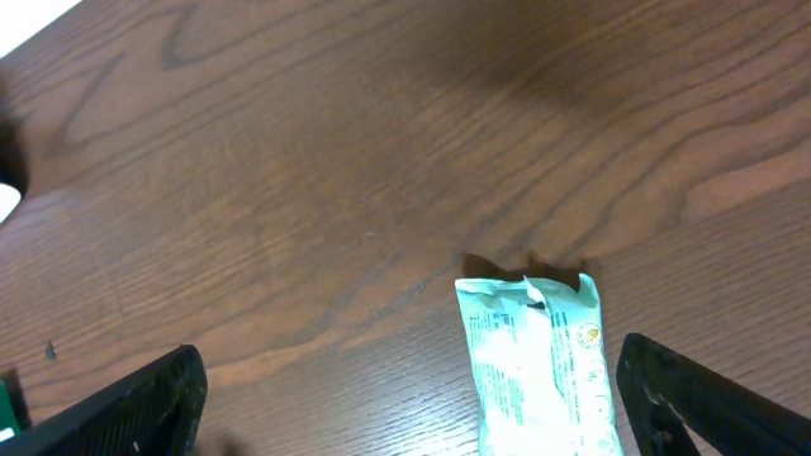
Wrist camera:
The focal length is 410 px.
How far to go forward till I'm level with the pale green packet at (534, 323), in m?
The fingertips would draw even with the pale green packet at (534, 323) after a forward move of 0.107 meters.
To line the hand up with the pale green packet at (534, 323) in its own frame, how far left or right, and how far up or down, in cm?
The sideways and vertical offset from the gripper's axis to the pale green packet at (534, 323) is 7.0 centimeters to the right and 6.7 centimeters down.
